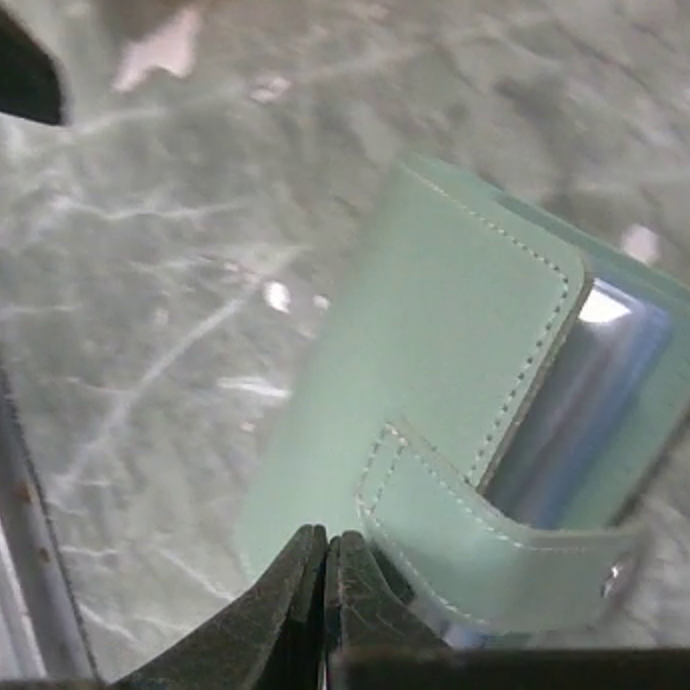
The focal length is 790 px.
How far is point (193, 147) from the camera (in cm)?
22.1
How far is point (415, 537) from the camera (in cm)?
13.9
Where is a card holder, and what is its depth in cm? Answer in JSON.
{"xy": [457, 305], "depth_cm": 13.8}
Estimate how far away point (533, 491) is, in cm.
16.1
